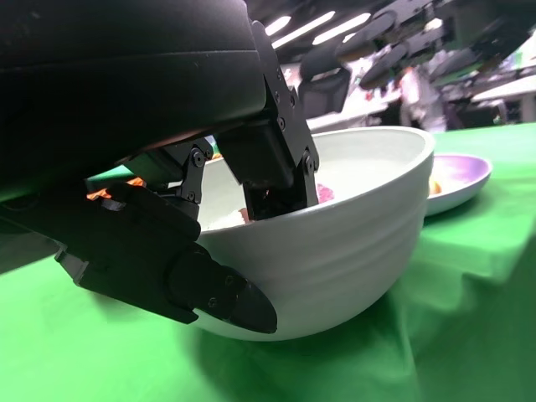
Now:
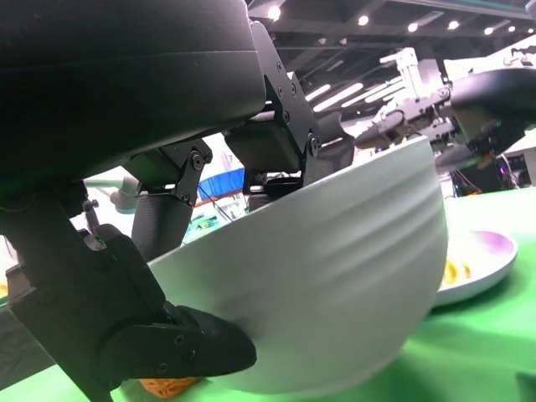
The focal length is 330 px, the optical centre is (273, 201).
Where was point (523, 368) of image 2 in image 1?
[472, 270]
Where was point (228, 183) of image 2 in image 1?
hidden
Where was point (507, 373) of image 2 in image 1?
[457, 273]
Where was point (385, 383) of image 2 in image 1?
hidden
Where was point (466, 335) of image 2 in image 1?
[426, 244]
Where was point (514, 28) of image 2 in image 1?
out of view
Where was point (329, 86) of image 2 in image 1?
[328, 14]
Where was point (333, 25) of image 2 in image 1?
out of view
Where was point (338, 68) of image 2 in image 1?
out of view
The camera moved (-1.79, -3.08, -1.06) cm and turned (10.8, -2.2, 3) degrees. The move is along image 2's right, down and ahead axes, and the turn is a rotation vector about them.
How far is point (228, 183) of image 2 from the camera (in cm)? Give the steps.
Match in image 1: hidden, so can't triangulate
Depth by eye ≈ 119.0 cm
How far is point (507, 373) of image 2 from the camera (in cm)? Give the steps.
Match in image 1: (457, 273)
Lens distortion: small
Corrected for the turn = (457, 273) rotated by (-10.8, 2.2, -3) degrees = (491, 333)
Parallax in y = 333 - 373 = -40 px
Pixels from centre = 333 - 201 = 132 px
Depth = (focal length × move down - pixels from centre × move ahead) / parallax = (330 × (-3.08) - 132 × (-1.06)) / (-40) = (-1016.4 - (-139.92)) / (-40) = -876.48 / (-40) = 21.9 cm
